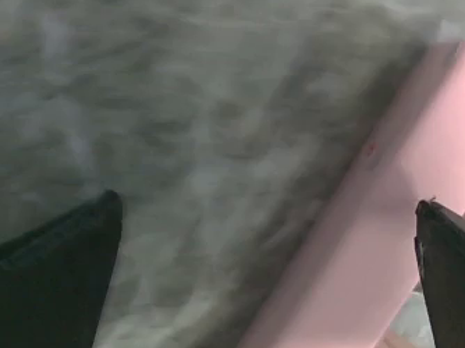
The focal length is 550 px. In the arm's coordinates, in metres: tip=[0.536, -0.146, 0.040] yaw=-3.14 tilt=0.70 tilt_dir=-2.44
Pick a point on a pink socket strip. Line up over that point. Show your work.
Pink socket strip: at (401, 226)
Going straight down, the gripper lands at: (230, 177)
Error right in the picture ≈ 0.035 m
Error up in the picture ≈ -0.008 m
Picture right, in the arm's axes = (cos(yaw), sin(yaw)) = (cos(-3.14), sin(-3.14)) = (-1.000, -0.002)
Picture up, in the arm's axes = (-sin(yaw), cos(yaw)) = (0.002, -1.000)
Move = error right · picture right + error up · picture up = 0.035 · (-1.000, -0.002) + (-0.008) · (0.002, -1.000) = (-0.035, 0.008) m
New position = tip + move = (0.536, -0.146) + (-0.035, 0.008) = (0.501, -0.138) m
Length of the move = √((-0.035)² + 0.008²) = 0.036 m
Lined up already (within 0.02 m)? 0.036 ≥ 0.02, so no
